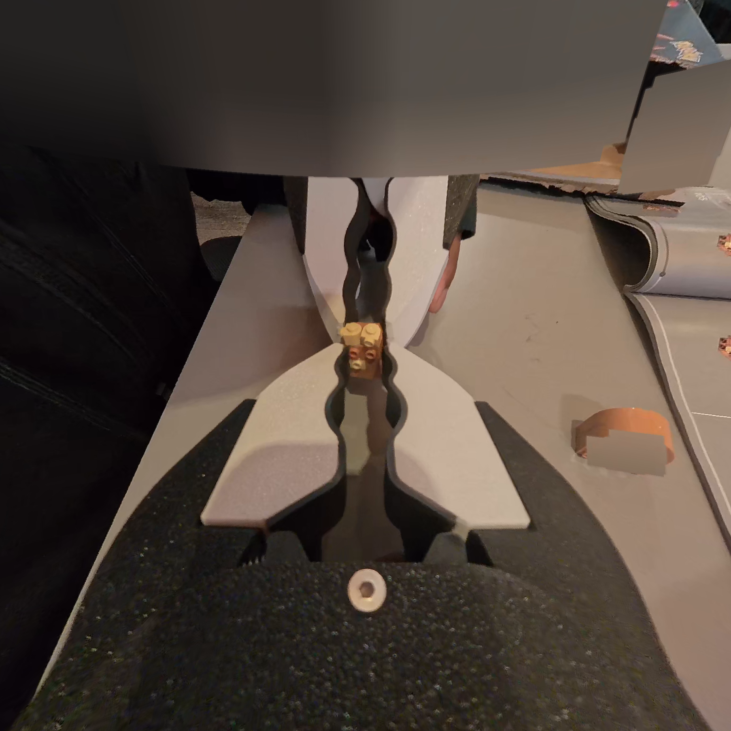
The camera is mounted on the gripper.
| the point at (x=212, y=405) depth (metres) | 0.19 |
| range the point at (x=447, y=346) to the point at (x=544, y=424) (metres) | 0.07 |
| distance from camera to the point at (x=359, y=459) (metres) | 0.17 |
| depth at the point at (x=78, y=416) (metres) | 0.15 |
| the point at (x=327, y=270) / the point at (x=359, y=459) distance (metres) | 0.10 |
